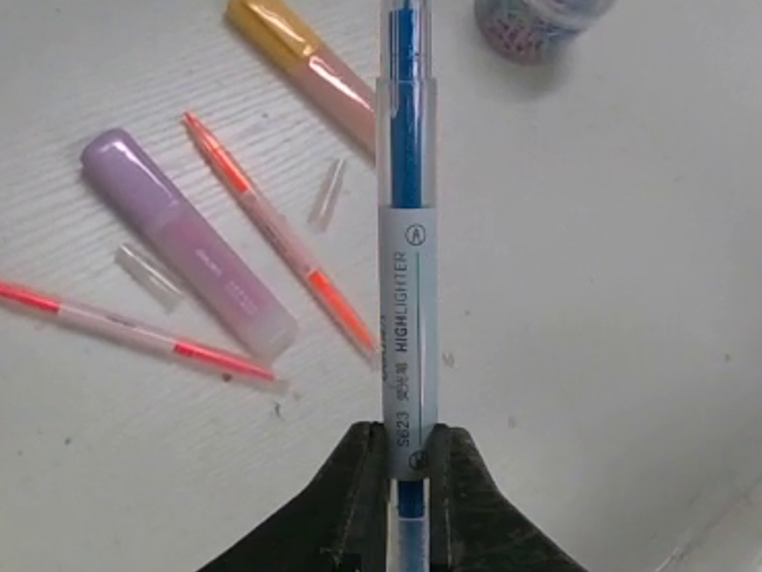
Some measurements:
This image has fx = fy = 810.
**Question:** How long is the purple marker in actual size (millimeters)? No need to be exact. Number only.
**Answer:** 119

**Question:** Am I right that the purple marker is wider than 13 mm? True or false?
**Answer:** true

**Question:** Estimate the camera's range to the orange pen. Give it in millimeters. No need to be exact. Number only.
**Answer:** 372

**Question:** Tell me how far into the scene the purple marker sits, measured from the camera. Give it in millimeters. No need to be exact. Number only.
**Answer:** 342

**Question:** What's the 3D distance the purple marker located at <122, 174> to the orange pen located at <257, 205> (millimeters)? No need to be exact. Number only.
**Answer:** 59

